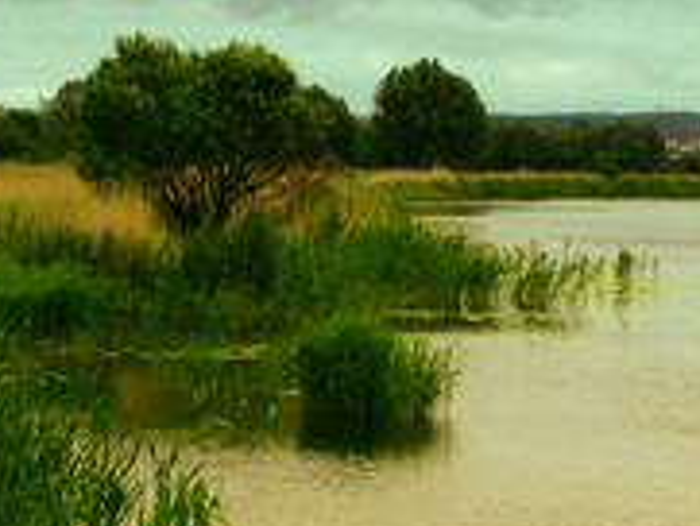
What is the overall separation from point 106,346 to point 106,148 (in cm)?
1165

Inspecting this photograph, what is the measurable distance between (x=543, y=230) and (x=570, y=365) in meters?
40.0

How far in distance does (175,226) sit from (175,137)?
4.99 ft

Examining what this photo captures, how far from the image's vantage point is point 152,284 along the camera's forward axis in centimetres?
2556

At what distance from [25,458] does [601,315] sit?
19.4 meters

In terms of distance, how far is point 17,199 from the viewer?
3183 cm

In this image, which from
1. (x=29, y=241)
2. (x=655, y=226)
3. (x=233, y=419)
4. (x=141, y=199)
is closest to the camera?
(x=233, y=419)

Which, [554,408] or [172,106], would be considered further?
[172,106]

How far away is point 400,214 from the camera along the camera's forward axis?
3638 cm

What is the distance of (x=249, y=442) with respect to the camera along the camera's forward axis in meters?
15.8

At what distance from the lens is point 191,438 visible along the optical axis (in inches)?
623

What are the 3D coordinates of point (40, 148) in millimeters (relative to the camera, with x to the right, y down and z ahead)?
(-9178, -3389, 59043)

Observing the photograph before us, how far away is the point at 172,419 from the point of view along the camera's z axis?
668 inches

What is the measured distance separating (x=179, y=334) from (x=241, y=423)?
6803mm

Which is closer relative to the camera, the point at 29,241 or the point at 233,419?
the point at 233,419

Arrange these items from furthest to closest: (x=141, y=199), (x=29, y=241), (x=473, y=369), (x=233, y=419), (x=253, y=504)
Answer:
(x=141, y=199) > (x=29, y=241) > (x=473, y=369) > (x=233, y=419) > (x=253, y=504)

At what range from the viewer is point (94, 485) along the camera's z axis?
37.3ft

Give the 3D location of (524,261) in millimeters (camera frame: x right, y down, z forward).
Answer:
(2990, -32, 35354)

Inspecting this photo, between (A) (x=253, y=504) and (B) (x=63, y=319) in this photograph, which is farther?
(B) (x=63, y=319)

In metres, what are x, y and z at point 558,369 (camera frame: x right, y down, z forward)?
(2.24, 1.15, 22.06)

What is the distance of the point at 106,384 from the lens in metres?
19.3

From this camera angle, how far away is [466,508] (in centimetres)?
1329

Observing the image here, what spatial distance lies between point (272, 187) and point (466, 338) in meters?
9.29
